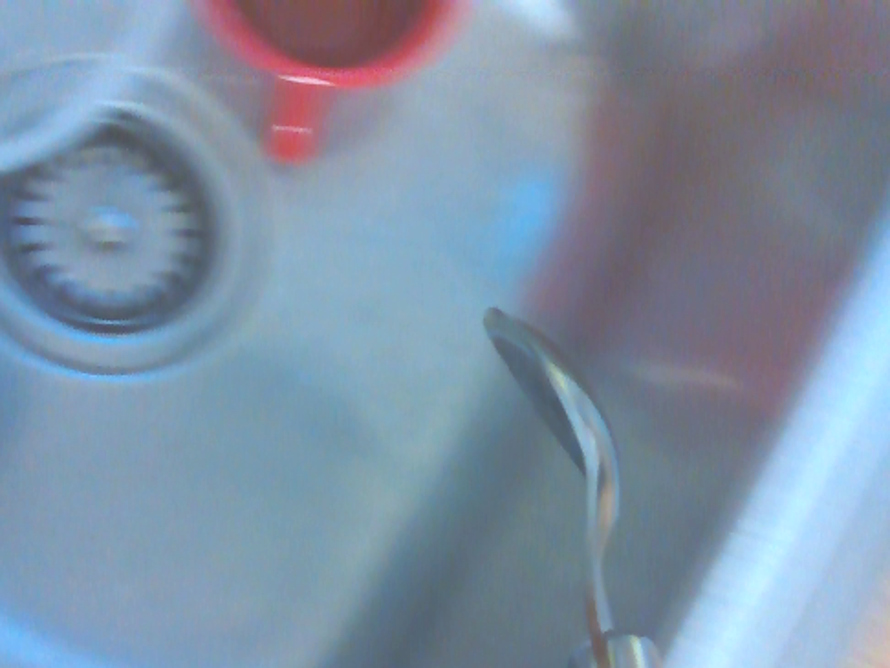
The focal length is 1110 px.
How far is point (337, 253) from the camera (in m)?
0.437
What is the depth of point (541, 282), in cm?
44.3
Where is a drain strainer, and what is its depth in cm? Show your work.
Position in the image: (101, 227)
Opposite edges: (19, 285), (199, 187)
Size in pixels = sqrt((199 - 19)**2 + (285 - 187)**2) = 205 px
True size ~ 7.8 cm
Depth = focal length * true size / size in pixels = 1110 * 7.8 / 205 = 42.2 cm
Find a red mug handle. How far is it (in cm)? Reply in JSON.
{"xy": [301, 99], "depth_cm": 38.3}
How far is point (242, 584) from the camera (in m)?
0.445
